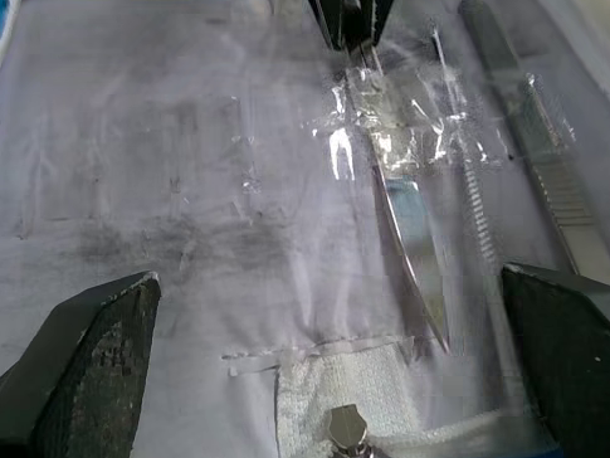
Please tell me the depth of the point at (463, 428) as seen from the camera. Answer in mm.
84
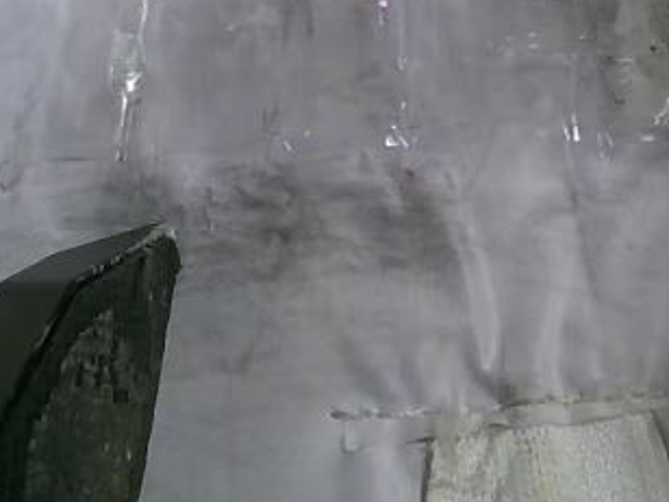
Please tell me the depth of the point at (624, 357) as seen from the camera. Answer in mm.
93
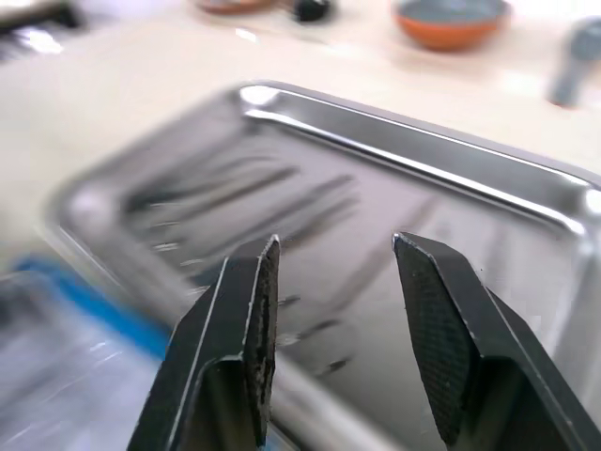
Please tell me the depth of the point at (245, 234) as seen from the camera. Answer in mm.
231
